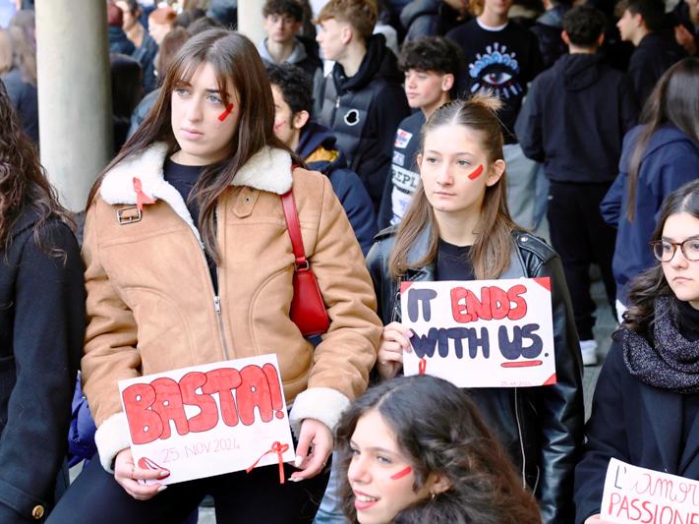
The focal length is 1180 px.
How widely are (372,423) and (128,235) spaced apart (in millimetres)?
967

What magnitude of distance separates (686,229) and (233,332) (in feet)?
4.55

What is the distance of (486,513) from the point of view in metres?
2.72

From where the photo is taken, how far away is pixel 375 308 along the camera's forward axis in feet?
11.6

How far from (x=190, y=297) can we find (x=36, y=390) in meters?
0.49

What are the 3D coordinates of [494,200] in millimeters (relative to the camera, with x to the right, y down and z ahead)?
(486, -208, 3970)

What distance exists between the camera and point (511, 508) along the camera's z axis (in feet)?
9.14

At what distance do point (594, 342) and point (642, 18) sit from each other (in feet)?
8.64

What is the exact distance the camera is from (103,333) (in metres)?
3.37

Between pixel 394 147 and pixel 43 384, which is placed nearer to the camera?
pixel 43 384

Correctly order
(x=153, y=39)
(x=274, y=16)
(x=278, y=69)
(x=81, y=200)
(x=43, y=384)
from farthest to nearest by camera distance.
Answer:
(x=153, y=39) > (x=274, y=16) > (x=81, y=200) > (x=278, y=69) > (x=43, y=384)

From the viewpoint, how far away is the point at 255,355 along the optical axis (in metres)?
3.26

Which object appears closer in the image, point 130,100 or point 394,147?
point 394,147

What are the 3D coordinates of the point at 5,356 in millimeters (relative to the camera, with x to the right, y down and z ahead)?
(-964, 264, 3309)

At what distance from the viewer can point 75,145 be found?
7.21 metres

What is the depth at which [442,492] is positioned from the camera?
278 centimetres

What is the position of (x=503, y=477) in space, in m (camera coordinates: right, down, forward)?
(0.37, 0.52, 2.83)

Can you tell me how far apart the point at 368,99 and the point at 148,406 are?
453cm

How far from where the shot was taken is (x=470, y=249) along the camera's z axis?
12.7ft

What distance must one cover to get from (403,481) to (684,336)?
3.89 feet

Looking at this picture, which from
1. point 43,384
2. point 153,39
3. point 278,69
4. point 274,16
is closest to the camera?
point 43,384

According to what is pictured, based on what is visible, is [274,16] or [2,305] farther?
[274,16]

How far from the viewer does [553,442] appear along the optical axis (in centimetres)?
375
